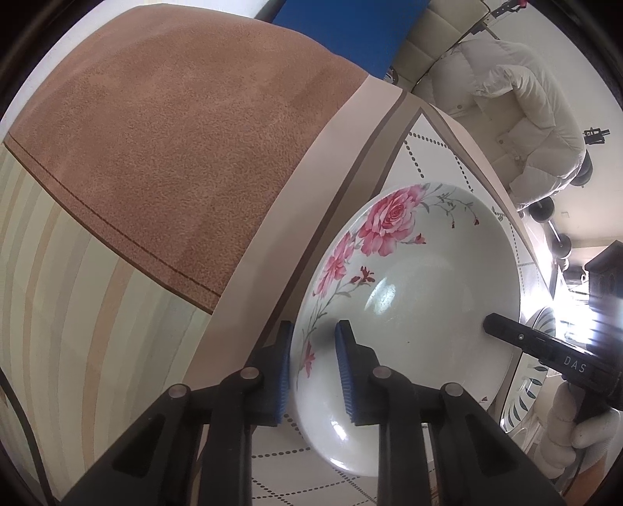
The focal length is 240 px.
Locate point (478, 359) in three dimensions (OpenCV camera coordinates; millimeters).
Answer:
(139, 80, 153)

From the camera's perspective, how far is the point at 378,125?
0.150 metres

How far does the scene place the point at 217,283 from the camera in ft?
0.406

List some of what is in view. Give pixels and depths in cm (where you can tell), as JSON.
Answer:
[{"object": "brown suede cloth", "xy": [175, 136], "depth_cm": 11.5}, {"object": "pale puffy jacket", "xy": [526, 117]}]

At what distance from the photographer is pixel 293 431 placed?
0.132 meters

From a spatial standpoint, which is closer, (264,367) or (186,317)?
(264,367)

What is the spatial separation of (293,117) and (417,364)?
0.193 meters

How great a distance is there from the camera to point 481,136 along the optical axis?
56.0cm

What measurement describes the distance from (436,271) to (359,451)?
0.130 meters

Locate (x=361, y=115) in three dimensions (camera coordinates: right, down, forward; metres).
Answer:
(0.035, -0.108, 0.146)

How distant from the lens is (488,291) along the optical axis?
0.159 metres

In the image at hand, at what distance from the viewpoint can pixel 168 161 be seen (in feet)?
0.377

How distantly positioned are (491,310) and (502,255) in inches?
1.83

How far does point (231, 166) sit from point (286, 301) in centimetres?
8.6

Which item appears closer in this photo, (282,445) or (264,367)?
(264,367)

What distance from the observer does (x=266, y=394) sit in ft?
0.225

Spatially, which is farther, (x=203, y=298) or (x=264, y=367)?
(x=203, y=298)

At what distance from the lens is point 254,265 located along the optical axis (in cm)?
12.9
